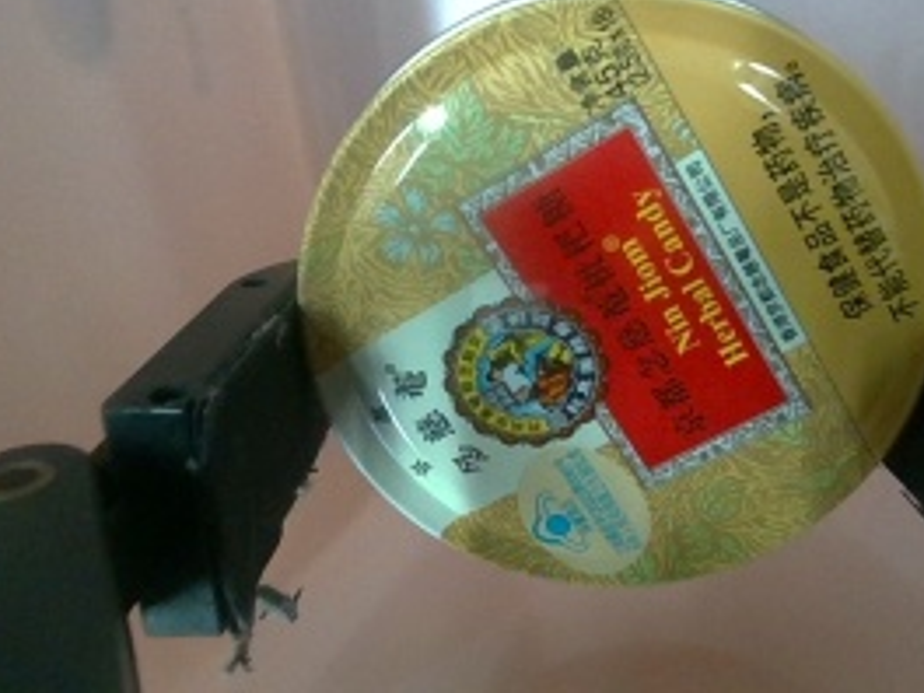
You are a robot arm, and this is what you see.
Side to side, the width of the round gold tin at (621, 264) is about 7 cm.
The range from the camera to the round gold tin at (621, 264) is 8 cm.
